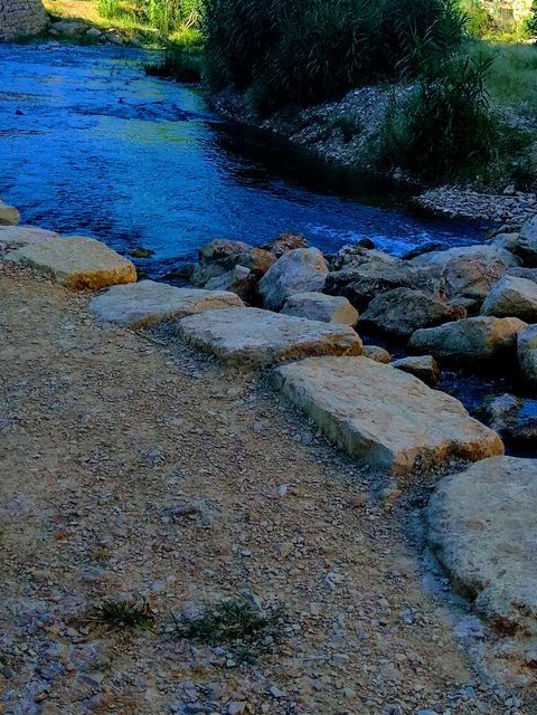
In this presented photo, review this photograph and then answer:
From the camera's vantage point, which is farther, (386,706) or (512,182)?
(512,182)

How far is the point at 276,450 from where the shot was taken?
4.44 metres

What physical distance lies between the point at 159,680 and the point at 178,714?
0.48 ft

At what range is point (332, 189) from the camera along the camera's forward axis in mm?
14944

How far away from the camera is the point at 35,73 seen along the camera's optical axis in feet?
87.7

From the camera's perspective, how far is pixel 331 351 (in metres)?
5.60

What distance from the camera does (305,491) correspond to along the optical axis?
4111 mm

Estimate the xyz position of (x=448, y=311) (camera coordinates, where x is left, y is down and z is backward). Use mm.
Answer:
(-1561, -406, -8171)

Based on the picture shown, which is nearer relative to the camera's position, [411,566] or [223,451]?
[411,566]

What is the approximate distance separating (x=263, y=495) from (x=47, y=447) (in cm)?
99

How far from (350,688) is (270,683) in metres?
0.24

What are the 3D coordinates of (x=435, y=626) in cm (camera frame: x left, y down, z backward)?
(-57, 89, -330)

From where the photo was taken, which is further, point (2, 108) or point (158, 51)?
point (158, 51)

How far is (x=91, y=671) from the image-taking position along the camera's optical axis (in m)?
2.98

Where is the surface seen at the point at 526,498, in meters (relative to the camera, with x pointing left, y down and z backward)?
(-1.07, 0.58, -3.96)

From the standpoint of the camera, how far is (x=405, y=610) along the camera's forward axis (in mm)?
3383

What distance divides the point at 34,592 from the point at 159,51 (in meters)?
35.7

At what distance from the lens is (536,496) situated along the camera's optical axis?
156 inches

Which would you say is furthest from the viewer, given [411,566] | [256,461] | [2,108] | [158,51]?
[158,51]

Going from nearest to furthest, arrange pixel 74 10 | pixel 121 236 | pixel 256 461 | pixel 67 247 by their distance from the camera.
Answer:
pixel 256 461
pixel 67 247
pixel 121 236
pixel 74 10

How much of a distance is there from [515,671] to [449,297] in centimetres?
626

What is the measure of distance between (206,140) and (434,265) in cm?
933

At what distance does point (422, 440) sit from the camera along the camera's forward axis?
444 centimetres
